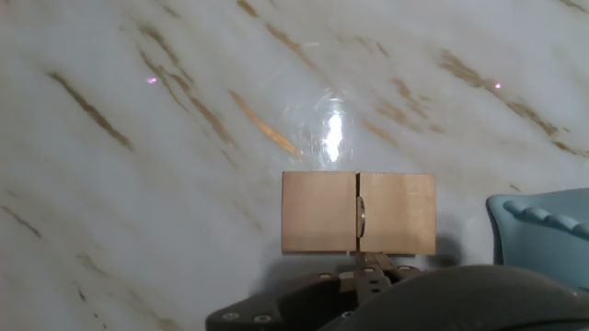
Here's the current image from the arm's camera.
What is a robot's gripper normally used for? Grasping and moving objects
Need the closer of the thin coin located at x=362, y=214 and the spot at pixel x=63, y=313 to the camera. The thin coin located at x=362, y=214.
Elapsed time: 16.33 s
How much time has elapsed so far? 16.33 s
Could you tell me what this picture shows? A dark gripper reaches toward two light wooden blocks with a thin round object between them, on a white marble-patterned surface with a blue-grey object at the right edge.
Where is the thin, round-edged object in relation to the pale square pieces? Between them
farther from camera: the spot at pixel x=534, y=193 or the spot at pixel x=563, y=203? The spot at pixel x=534, y=193.
